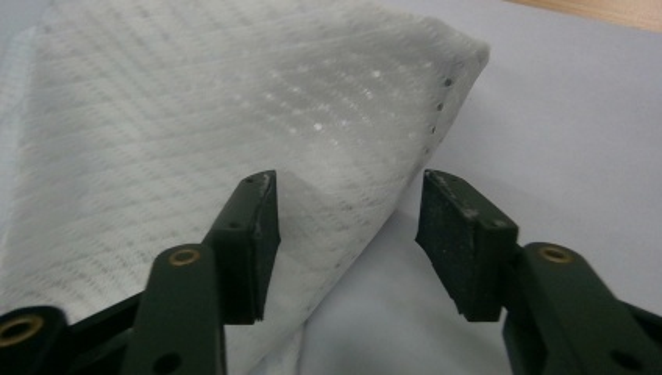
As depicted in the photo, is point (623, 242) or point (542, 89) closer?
point (623, 242)

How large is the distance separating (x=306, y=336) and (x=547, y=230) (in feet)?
0.297

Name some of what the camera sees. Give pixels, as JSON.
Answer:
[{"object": "cloth", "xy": [258, 141]}]

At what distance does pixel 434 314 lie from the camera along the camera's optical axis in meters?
0.111

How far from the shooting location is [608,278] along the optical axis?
106 mm

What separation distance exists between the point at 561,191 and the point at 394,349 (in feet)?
0.268

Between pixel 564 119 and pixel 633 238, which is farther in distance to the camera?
pixel 564 119

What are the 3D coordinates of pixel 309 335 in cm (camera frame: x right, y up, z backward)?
(-0.7, -4.9, -11.4)

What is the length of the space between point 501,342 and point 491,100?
96mm

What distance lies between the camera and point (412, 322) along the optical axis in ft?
0.366

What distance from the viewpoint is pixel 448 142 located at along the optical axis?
0.441 ft

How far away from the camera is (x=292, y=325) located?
10.2 cm

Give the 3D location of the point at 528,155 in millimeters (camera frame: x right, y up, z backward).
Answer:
(77, 13, -130)

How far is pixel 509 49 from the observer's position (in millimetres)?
155

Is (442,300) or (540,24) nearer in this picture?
(442,300)

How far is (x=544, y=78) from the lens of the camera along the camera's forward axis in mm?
144

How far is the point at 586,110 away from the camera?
134mm

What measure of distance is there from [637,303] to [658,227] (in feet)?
0.091
